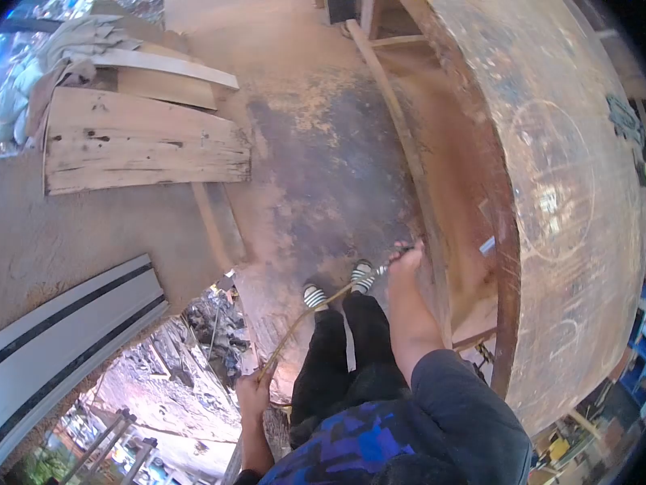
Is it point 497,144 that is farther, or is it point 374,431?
point 497,144

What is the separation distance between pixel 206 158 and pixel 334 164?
24.57 inches

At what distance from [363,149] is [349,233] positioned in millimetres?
439

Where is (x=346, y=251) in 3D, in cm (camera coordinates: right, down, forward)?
(12.1, 4.5, 128.8)

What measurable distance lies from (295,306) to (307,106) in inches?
43.28

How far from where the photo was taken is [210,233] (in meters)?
1.057

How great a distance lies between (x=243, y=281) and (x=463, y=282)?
1293 millimetres

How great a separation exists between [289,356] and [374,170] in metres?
1.238

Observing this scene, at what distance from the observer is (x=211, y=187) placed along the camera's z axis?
1145mm

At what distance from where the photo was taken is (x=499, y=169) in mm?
381

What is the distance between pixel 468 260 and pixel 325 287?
2.783 feet

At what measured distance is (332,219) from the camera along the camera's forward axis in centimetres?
127.4

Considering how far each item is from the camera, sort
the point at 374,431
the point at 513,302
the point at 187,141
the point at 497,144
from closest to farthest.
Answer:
the point at 374,431 < the point at 497,144 < the point at 513,302 < the point at 187,141

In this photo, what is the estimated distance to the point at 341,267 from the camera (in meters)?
1.299

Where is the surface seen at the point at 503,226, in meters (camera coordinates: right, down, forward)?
(0.379, -0.038, 0.419)

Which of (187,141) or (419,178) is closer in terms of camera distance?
(187,141)

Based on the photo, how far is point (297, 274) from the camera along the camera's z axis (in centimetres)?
132.6

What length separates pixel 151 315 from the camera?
0.578 m

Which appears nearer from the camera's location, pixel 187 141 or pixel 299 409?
pixel 299 409

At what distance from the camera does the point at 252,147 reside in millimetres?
1209

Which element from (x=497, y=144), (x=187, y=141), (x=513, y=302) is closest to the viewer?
(x=497, y=144)

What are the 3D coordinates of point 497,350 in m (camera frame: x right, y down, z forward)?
(0.494, 0.291, 0.516)

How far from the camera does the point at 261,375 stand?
19.23 inches
